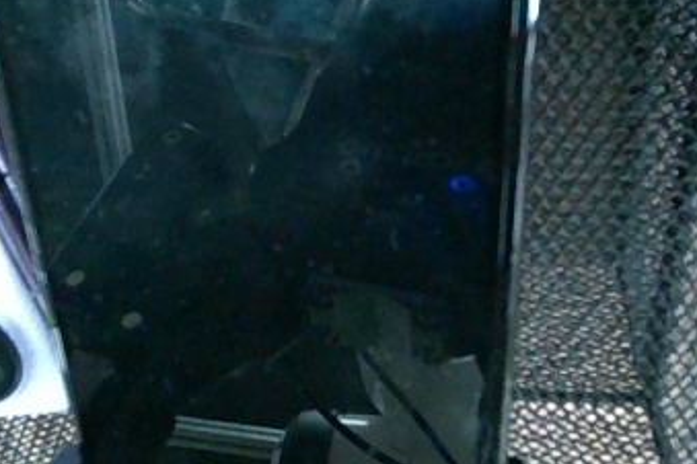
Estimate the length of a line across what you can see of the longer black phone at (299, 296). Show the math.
True span ~ 7.2 cm
Edges: (50, 293), (510, 300)
Apparent span = sqrt((510 - 50)**2 + (300 - 293)**2) = 460 px
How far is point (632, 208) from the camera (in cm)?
27.2
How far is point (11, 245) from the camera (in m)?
0.139
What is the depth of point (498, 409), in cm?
12.9
